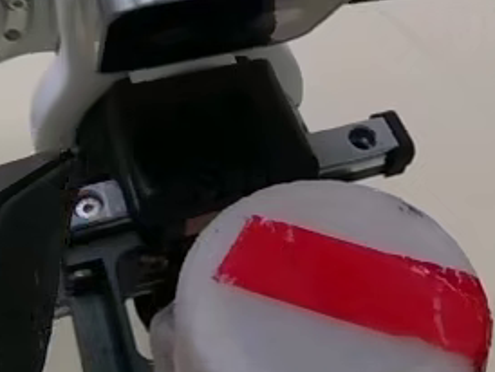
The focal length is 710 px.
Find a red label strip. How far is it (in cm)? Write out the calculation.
Pixel: (403, 297)
Endpoints: (236, 241), (491, 326)
Size in the image = sqrt((491 - 236)^2 + (326 - 241)^2) = 269 px
True size: about 3.3 cm
Depth = focal length * true size / size in the image = 710 * 3.3 / 269 = 8.7 cm
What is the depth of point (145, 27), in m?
0.107
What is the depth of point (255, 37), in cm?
13.2
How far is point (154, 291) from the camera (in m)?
0.143
